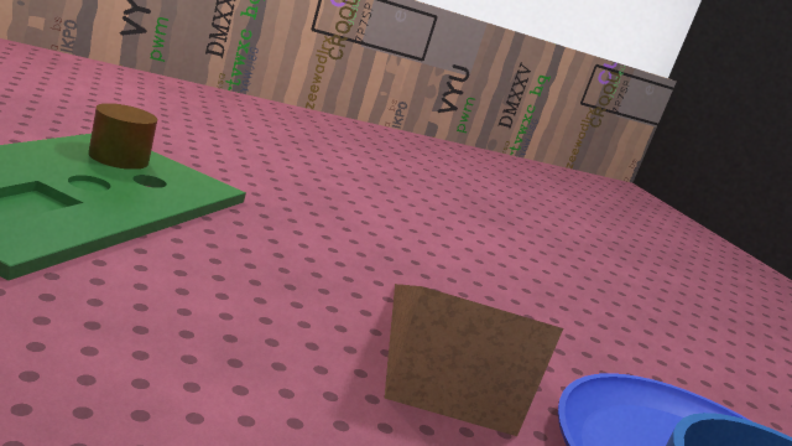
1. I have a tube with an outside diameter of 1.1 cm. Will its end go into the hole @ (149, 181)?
Yes
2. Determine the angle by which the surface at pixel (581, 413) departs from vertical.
67°
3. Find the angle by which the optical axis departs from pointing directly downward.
71°
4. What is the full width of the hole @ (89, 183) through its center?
2.6 cm
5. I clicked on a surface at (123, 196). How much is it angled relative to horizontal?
0°
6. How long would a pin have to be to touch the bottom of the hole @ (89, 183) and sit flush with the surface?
0.4 cm
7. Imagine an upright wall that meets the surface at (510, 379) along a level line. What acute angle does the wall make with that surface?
0°
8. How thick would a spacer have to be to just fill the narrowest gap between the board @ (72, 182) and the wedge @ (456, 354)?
13.5 cm
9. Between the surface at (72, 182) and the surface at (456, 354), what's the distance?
28.2 cm
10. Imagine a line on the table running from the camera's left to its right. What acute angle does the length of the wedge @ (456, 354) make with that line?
88°
